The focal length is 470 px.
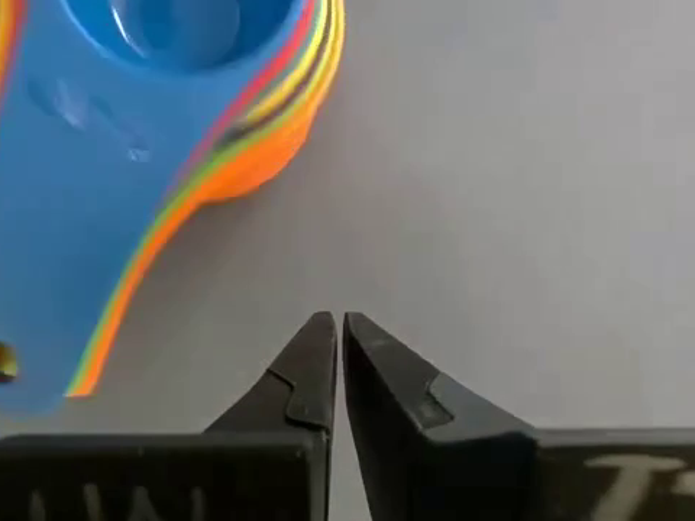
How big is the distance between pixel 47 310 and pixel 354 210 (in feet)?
0.37

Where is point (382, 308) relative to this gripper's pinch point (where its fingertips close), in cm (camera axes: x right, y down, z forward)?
(1.2, -0.1, 7.0)

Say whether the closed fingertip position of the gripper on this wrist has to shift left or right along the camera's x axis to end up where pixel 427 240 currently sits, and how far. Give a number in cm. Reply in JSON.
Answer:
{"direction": "right", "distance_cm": 3.0}

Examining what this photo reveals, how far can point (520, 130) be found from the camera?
19.7 cm

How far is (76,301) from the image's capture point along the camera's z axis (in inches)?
3.91

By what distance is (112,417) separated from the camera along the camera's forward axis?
160 millimetres

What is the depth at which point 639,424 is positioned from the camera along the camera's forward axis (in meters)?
0.19

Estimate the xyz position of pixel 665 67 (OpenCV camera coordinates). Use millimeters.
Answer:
(134, -82, 211)

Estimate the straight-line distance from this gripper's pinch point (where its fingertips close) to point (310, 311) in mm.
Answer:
67

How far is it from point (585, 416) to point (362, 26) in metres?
0.17

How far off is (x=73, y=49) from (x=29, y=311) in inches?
2.22

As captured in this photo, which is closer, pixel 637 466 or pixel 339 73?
pixel 637 466

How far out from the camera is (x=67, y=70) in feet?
0.29

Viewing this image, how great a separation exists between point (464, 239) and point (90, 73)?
14.0cm

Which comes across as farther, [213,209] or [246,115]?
[213,209]

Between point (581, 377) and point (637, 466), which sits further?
point (581, 377)

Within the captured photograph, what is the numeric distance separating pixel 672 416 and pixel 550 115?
0.414ft

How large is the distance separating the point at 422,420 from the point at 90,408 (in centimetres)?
14.4

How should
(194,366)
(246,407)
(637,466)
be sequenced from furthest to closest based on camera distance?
1. (194,366)
2. (246,407)
3. (637,466)

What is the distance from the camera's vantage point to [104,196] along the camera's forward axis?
96 millimetres

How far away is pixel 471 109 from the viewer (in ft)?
0.64

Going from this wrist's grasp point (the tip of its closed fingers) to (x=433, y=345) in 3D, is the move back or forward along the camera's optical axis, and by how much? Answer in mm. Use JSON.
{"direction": "forward", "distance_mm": 71}

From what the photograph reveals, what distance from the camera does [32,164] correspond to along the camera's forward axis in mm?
92

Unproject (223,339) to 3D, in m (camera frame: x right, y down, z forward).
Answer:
(-0.045, 0.029, 0.169)

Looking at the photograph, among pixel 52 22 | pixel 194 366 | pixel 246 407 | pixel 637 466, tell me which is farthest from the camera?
pixel 194 366

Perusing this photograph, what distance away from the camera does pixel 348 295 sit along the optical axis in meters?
0.18

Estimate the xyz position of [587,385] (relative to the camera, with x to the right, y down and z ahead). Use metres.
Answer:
(0.090, 0.048, 0.187)
